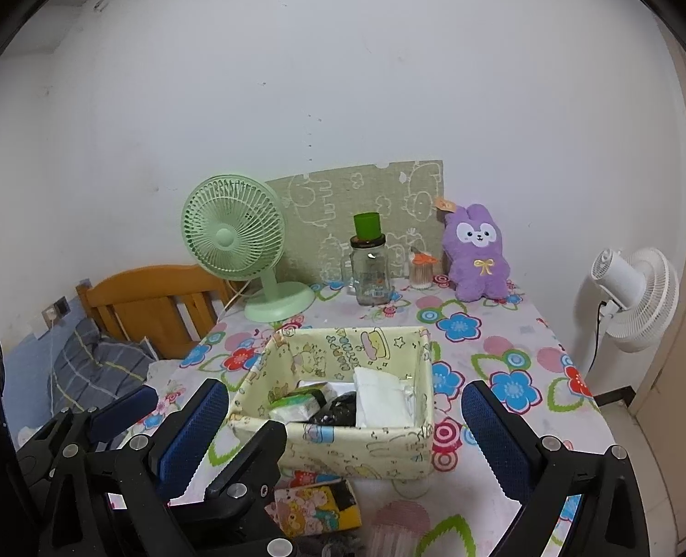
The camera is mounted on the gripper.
How far into the scene is the surface at (x=133, y=327), counting from the camera in centimeters? No need to be exact. 91
Depth-wise, the surface at (x=377, y=528) or the surface at (x=315, y=396): which comes first? surface at (x=377, y=528)
What distance separates the surface at (x=334, y=315) from the camera in centimeters? No need to be exact. 58
Distance from the surface at (x=334, y=315) to the surface at (x=377, y=528) in centimeters? No need to be exact. 42
what is distance of the surface at (x=389, y=308) to the camera
(Unit: centimeters) No need to be exact. 57
Give me the range from the camera to the surface at (x=516, y=102). (Unit: centimeters) No need to be exact. 48
Is the surface at (x=297, y=72) in excess of 80 centimetres from the lens? No.
